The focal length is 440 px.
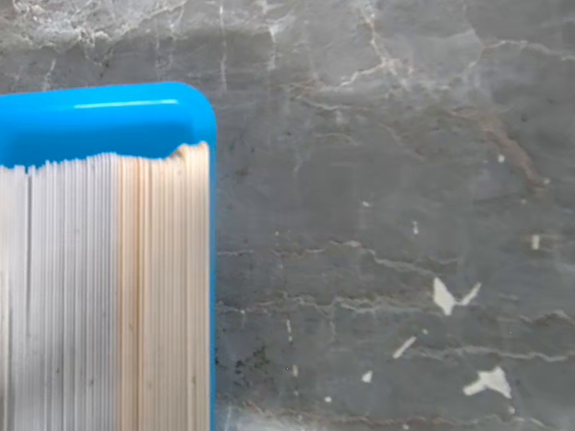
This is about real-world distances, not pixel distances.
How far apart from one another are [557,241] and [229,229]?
0.289ft

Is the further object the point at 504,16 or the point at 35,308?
the point at 504,16

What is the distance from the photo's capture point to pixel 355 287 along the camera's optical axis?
145mm

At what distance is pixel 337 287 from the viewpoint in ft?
0.476

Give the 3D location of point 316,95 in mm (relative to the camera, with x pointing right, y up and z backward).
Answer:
(7, 35, -150)

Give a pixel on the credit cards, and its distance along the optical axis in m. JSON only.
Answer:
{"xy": [86, 354], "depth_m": 0.089}

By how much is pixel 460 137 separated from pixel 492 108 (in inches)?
0.43

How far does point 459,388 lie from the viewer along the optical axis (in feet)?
0.476

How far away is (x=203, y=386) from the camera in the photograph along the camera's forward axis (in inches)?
3.56

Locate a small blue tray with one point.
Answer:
(45,111)

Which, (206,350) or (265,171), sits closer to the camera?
(206,350)

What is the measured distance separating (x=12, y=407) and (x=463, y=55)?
0.503 ft

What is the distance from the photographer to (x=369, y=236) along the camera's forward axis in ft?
0.482

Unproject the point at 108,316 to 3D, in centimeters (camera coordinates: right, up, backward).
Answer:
(-3.9, -2.1, -9.1)

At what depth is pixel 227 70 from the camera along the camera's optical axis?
0.149m

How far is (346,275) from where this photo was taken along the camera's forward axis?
146 millimetres

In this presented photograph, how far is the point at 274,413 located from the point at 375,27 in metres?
0.115

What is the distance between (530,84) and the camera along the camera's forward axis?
15.4 centimetres
